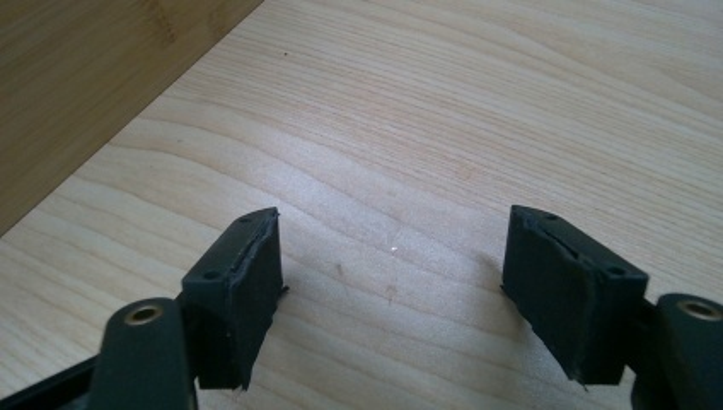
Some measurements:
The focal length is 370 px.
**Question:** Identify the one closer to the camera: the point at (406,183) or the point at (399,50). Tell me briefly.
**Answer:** It's the point at (406,183).

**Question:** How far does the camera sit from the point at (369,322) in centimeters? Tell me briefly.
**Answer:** I'd estimate 10.0cm.

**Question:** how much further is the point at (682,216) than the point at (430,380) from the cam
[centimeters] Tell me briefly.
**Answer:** Close to 2.3cm.

